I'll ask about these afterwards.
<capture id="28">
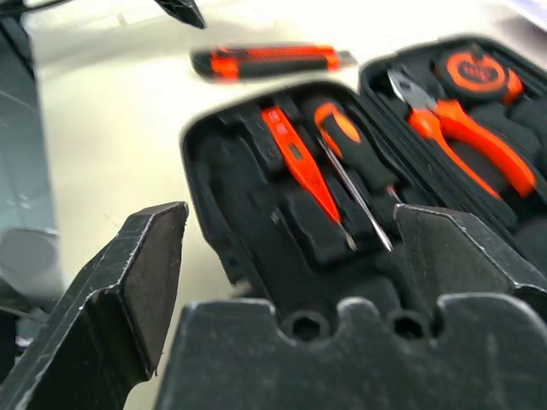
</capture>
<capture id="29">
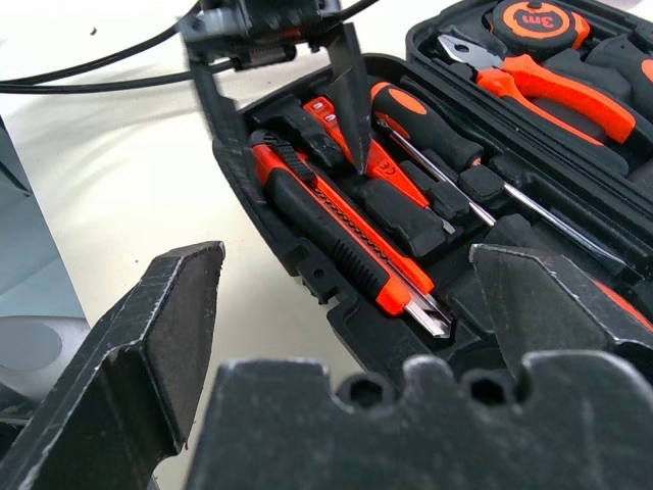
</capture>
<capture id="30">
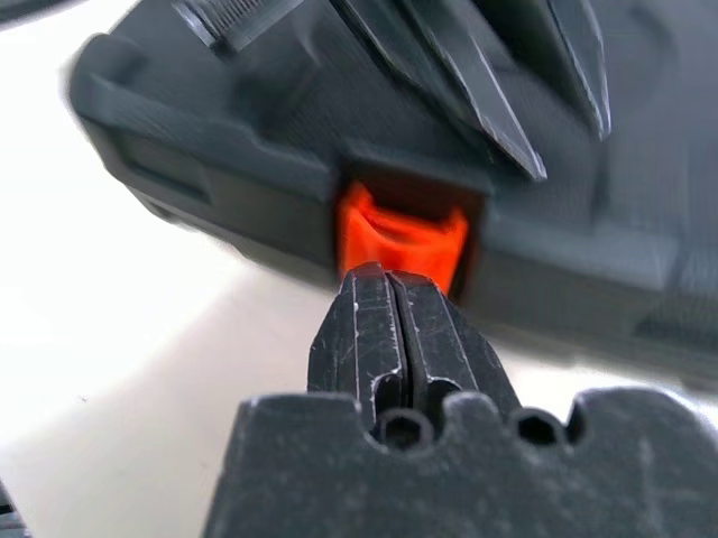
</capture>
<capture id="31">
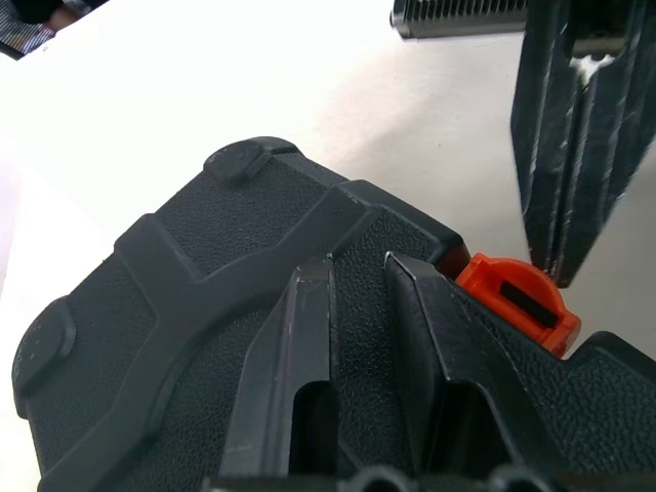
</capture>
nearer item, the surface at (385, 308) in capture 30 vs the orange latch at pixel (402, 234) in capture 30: the surface at (385, 308) in capture 30
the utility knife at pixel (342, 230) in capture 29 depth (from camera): 19.0 centimetres
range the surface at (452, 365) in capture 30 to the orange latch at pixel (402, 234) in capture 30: 3.9 centimetres
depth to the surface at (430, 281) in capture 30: 8.9 centimetres
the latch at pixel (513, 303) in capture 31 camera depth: 9.5 centimetres
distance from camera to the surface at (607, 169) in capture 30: 9.8 centimetres
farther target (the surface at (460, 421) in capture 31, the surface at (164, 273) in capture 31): the surface at (164, 273) in capture 31
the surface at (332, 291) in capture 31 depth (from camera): 7.9 centimetres
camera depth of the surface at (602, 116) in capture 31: 8.4 centimetres
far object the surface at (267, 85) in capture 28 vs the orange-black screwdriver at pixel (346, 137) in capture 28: the surface at (267, 85) in capture 28
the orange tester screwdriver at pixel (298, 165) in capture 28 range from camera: 22.9 centimetres
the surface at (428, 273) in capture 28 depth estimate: 8.6 centimetres
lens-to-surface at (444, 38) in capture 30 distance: 8.9 centimetres
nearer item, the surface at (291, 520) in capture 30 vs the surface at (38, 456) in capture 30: the surface at (291, 520) in capture 30
